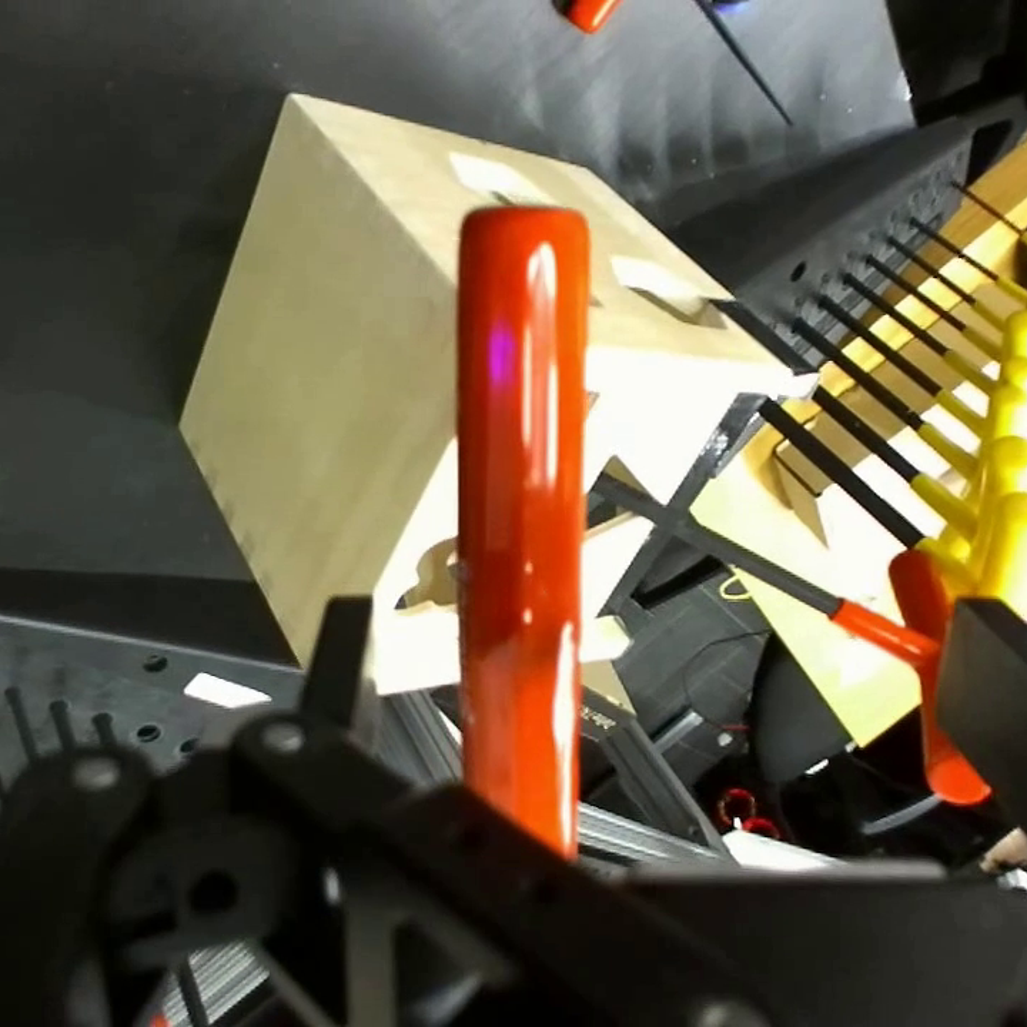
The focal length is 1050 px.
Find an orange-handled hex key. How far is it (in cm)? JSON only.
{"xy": [524, 498], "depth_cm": 15.3}
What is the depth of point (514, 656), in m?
0.159
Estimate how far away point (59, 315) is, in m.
0.358
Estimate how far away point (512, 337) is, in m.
0.147
